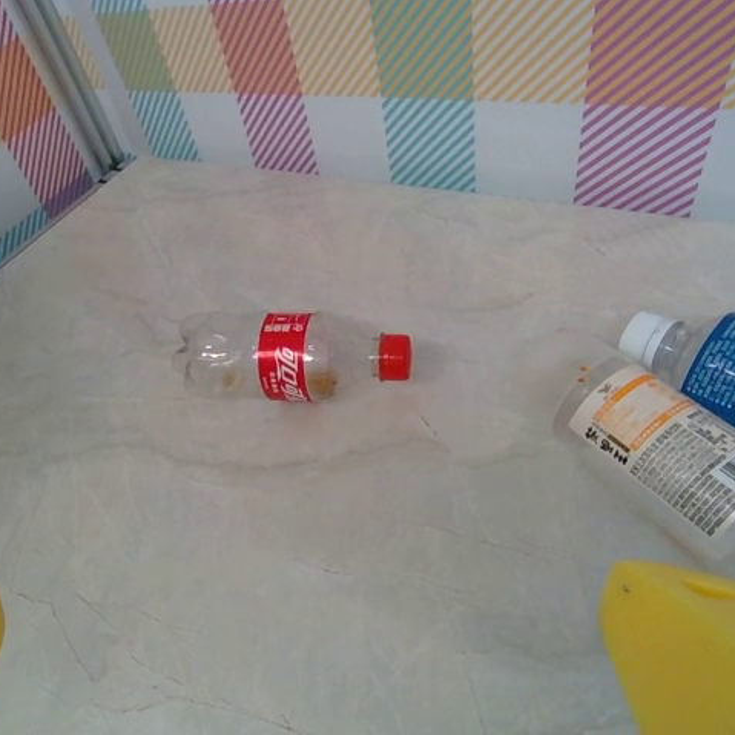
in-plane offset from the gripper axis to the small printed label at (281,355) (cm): left by 1; down by 9
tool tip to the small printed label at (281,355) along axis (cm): 28
